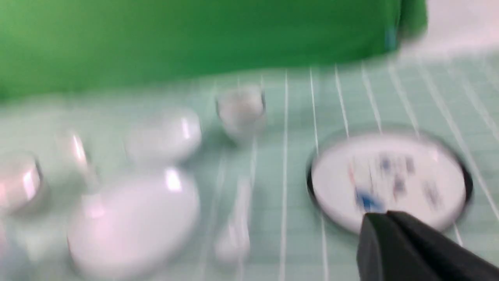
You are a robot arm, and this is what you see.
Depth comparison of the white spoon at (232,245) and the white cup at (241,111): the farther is the white cup.
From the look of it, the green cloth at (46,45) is 72.6 cm from the camera.
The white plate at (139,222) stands 1.8 cm high.
